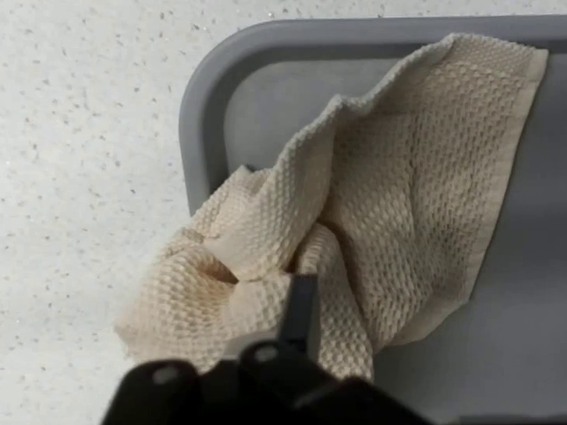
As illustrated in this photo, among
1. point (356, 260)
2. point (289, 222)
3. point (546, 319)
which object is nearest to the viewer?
point (289, 222)

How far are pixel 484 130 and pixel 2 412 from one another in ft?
1.095

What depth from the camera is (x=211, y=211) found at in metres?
0.297

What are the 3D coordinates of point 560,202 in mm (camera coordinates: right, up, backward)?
(160, 6, -314)

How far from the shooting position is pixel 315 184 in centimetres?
25.3

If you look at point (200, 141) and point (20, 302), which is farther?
point (20, 302)

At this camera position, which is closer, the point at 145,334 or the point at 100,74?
the point at 145,334

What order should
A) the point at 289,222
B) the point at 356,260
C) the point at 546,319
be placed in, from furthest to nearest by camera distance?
the point at 546,319 > the point at 356,260 > the point at 289,222

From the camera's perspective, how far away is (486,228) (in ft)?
1.043

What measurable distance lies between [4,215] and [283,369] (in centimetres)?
26.5

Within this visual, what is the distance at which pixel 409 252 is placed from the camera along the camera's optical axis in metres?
0.295

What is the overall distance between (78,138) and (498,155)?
222mm

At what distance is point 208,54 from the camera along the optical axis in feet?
0.950

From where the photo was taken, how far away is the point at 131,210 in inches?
12.79

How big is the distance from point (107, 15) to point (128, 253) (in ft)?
0.407

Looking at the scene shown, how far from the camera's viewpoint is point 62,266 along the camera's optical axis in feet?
1.110

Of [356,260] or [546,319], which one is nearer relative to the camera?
[356,260]

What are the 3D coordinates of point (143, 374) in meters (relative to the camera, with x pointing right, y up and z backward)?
(-0.026, -0.030, -0.111)

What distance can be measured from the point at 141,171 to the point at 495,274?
21.0 centimetres

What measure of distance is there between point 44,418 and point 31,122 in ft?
0.610

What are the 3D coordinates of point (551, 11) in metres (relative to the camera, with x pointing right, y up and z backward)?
(0.137, 0.103, -0.280)

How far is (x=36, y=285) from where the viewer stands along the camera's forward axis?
34.3 cm

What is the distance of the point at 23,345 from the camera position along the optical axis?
0.357 m
